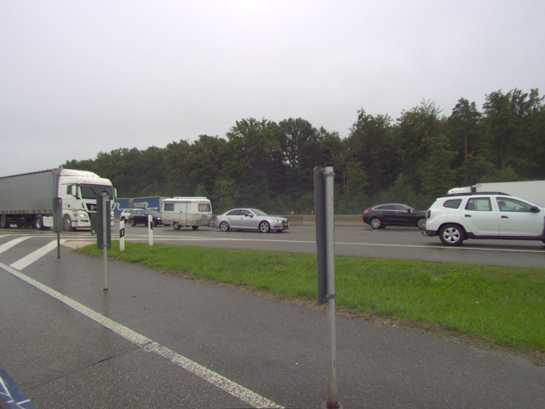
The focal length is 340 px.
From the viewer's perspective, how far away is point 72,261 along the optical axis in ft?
30.7

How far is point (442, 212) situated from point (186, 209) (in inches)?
614

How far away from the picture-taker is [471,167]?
66.8m

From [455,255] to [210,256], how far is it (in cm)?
735

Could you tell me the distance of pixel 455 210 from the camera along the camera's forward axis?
1043 centimetres

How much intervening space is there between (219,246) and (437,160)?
6603 centimetres

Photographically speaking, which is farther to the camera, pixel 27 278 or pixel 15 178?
pixel 15 178

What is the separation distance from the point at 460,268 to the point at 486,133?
82268 millimetres

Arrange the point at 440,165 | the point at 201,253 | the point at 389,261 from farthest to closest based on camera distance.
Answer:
the point at 440,165
the point at 201,253
the point at 389,261

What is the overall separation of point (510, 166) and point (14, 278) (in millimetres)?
77359

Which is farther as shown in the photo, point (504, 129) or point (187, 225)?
point (504, 129)

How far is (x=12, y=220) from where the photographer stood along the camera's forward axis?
82.0 ft

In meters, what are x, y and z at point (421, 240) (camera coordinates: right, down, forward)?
(4.72, 1.10, 10.87)

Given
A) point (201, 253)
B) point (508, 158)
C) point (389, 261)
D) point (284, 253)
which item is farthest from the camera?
point (508, 158)

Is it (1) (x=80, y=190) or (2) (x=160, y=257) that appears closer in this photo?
(2) (x=160, y=257)

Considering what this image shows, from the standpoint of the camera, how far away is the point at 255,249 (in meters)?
9.73

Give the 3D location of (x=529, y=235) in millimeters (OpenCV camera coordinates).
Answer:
(7051, 832, 9475)

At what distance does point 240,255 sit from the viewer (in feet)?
29.4

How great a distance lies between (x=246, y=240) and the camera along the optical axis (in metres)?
13.9

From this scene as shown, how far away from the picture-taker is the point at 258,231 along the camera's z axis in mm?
19266

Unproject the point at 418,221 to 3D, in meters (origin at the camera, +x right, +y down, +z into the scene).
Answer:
(4.65, 0.53, 10.89)

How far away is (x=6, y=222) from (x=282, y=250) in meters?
27.8

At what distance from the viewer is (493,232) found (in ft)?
32.7
